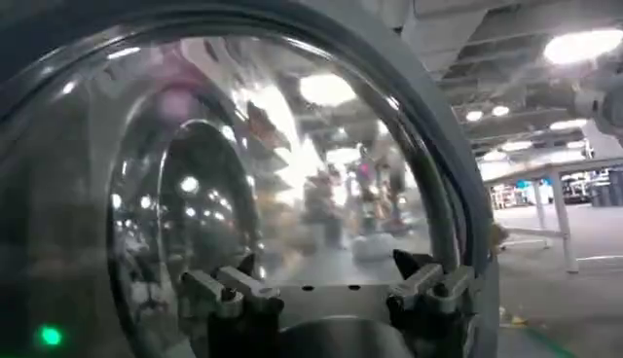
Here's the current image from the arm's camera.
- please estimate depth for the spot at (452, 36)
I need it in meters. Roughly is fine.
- Approximately 5.14 m
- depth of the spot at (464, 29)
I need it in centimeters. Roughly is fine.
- Approximately 493 cm
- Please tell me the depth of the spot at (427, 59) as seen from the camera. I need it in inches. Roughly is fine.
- Approximately 238 in
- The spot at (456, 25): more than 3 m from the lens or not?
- Yes
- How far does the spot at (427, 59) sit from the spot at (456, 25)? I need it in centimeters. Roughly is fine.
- Approximately 126 cm
